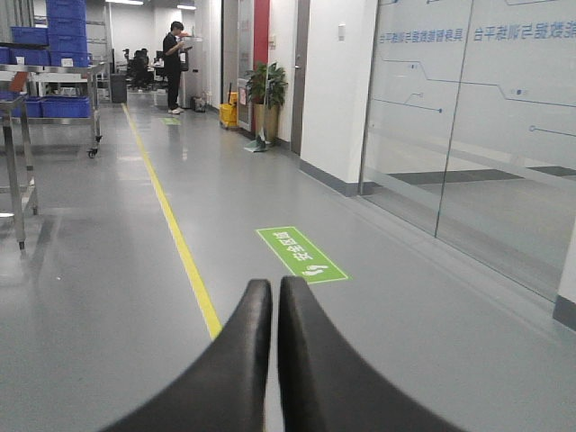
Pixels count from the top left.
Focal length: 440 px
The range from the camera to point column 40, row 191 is 324 cm.
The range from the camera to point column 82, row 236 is 249 cm.
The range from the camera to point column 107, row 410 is 129 cm.
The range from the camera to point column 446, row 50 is 268 cm.
